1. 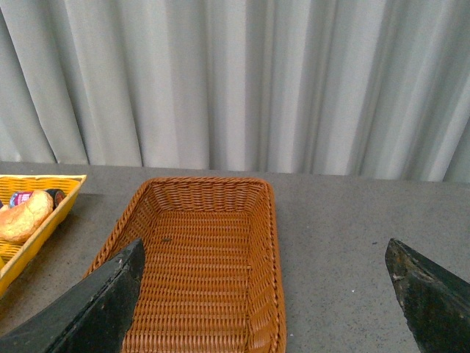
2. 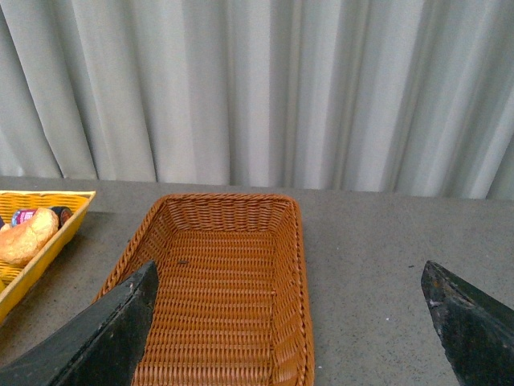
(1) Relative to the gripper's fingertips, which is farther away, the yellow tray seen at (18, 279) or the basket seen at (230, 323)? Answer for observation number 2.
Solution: yellow tray
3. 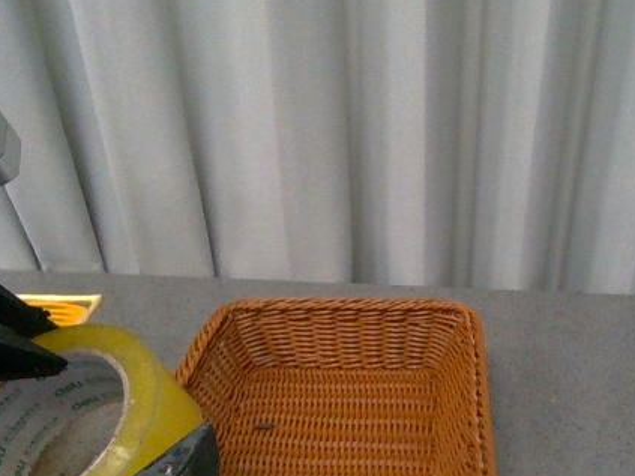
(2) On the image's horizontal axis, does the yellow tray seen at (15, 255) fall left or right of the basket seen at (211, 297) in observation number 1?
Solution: left
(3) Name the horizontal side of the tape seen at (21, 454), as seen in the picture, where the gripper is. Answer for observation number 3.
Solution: right
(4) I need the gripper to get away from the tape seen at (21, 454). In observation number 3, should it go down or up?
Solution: up
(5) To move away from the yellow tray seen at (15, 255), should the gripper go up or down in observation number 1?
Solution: up
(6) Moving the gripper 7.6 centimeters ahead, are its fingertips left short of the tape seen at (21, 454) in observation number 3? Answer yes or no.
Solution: yes
